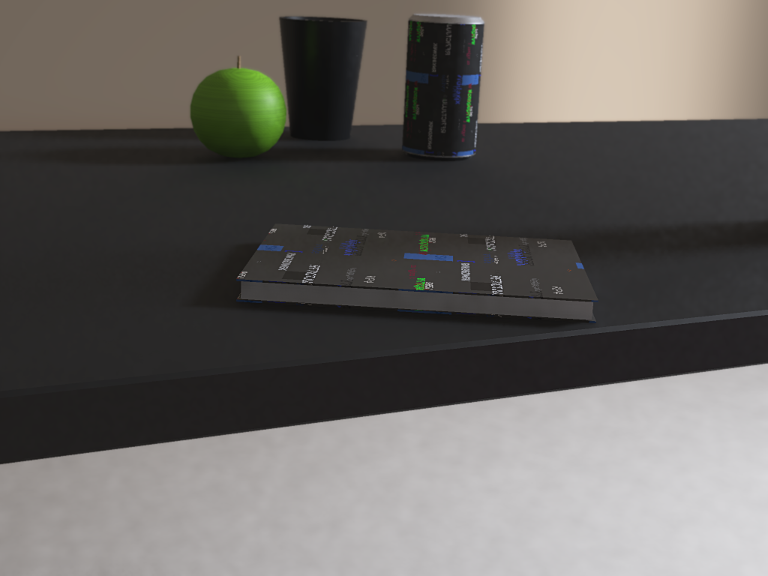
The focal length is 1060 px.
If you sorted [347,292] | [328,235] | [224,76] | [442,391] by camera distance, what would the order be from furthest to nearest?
[224,76] > [328,235] > [347,292] > [442,391]

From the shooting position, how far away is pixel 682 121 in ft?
4.13

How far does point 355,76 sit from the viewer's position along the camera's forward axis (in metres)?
1.00

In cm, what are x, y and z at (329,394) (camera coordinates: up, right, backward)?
(-4.5, -2.3, -44.9)

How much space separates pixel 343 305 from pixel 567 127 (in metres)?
0.72

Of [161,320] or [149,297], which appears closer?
[161,320]

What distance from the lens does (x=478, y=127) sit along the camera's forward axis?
3.738 feet

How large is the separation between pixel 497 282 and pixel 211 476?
1.83 meters

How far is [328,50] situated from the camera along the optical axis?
968mm

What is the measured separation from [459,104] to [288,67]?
182 mm

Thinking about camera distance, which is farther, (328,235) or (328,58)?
(328,58)

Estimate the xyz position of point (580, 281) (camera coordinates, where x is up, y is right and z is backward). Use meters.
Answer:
(0.003, 0.099, -0.531)

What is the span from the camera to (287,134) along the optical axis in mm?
1030

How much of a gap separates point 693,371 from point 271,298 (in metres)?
0.21

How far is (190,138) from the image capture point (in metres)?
0.98

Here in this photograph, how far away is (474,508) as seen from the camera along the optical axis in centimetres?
217.3

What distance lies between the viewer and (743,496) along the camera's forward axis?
228.0 centimetres

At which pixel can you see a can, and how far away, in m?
(442, 86), 0.900 m
